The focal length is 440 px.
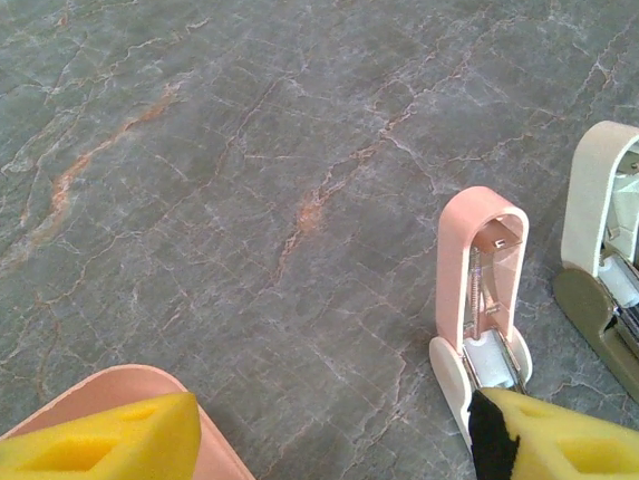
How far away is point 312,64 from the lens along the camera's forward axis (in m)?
0.244

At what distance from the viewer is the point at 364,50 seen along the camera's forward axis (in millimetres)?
251

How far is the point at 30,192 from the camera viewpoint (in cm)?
20.1

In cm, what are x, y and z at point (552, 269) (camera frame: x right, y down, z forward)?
(10.4, 1.3, 19.2)

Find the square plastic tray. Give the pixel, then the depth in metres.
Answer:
(228, 478), 0.150 metres

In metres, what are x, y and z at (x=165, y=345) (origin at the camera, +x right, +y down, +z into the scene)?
(-0.060, 0.041, 0.172)

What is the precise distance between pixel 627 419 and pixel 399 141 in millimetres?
154

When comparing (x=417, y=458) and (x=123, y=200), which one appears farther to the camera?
(x=123, y=200)

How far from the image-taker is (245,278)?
186mm

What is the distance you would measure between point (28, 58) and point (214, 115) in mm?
109

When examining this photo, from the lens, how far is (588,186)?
14.9 centimetres

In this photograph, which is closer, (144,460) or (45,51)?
(144,460)

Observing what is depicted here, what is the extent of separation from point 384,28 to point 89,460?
0.849 feet

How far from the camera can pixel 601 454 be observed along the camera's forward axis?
0.068 meters

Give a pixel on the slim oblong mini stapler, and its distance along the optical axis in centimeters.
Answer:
(481, 282), 14.6 centimeters

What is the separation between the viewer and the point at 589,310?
0.169 m

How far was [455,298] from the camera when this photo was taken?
13.8cm

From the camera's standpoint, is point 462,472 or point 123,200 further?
point 123,200

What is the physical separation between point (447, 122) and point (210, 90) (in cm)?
12.6
